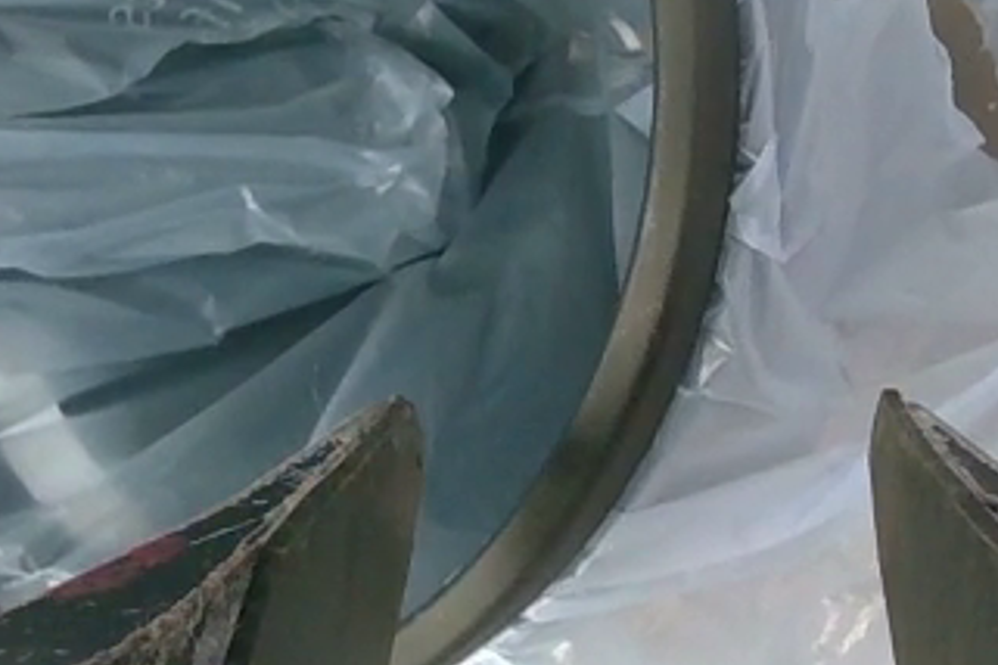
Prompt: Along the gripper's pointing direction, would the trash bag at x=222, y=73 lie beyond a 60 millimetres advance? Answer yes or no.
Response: Yes.

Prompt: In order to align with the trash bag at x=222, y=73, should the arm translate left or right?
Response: left

